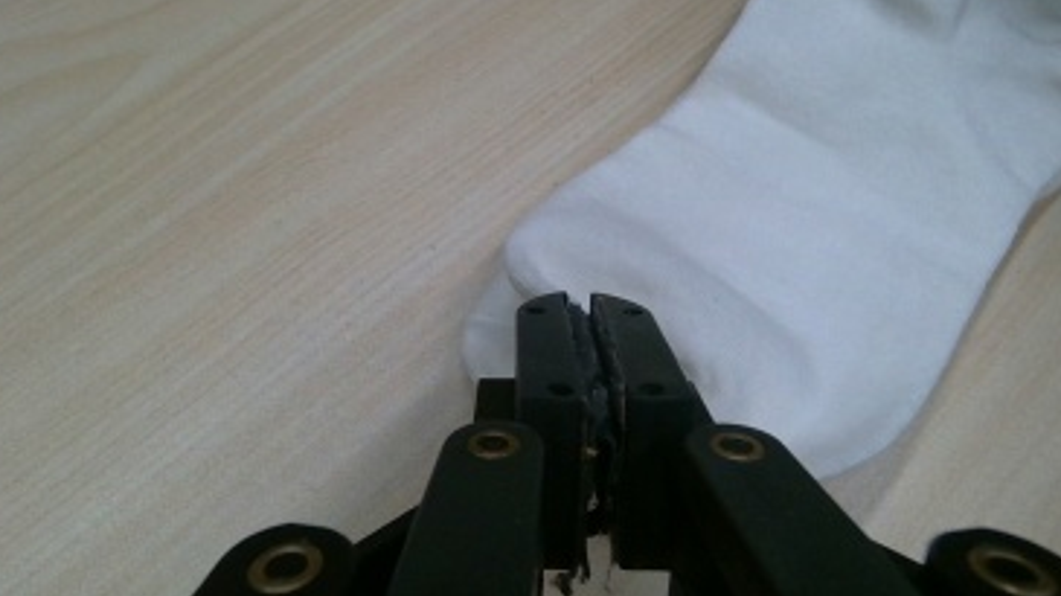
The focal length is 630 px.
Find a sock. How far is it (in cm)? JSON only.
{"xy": [797, 219], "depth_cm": 13.7}
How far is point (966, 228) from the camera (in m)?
0.148
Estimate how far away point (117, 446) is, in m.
0.124
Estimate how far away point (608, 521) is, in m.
0.081
